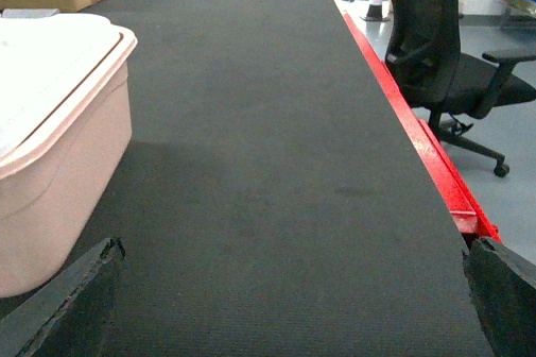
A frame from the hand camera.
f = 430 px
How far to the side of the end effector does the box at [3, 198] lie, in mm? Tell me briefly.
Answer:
Taken left-right from the claw, the box at [3, 198] is located 179 millimeters to the left.
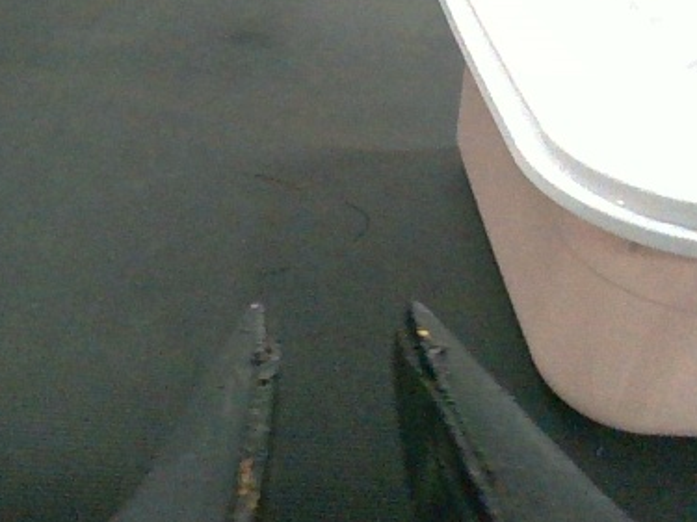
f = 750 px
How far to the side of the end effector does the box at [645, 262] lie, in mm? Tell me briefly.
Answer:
Taken left-right from the claw, the box at [645, 262] is located 135 millimeters to the right.
